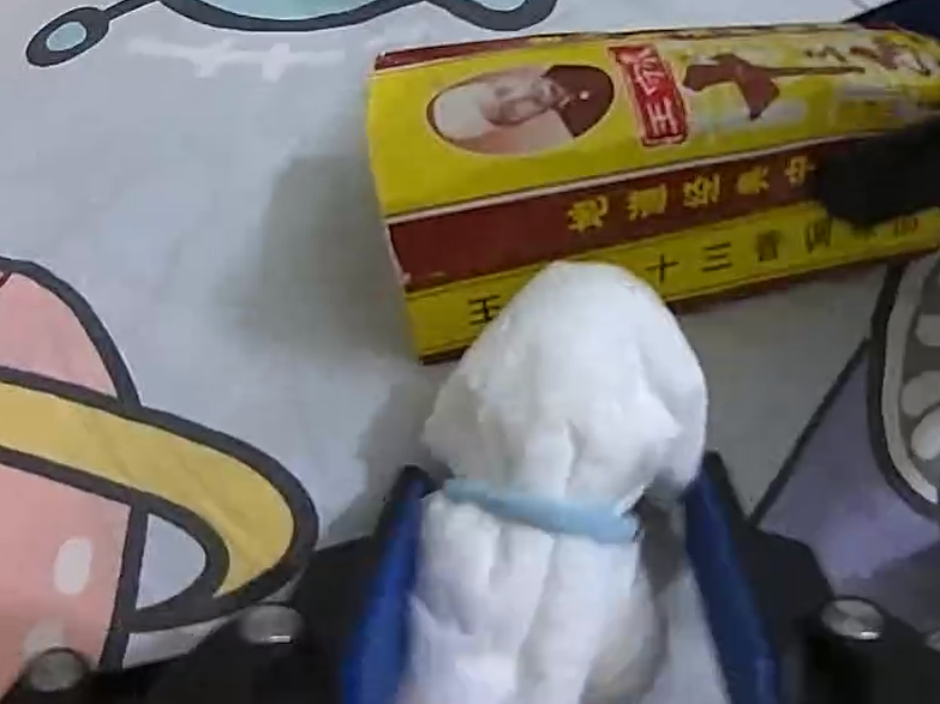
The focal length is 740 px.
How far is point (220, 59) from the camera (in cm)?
18.2
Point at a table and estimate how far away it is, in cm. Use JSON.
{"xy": [81, 155], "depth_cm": 16.2}
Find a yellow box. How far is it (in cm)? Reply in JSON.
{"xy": [654, 143], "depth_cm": 12.5}
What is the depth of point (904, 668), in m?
0.07
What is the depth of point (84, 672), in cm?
6.3
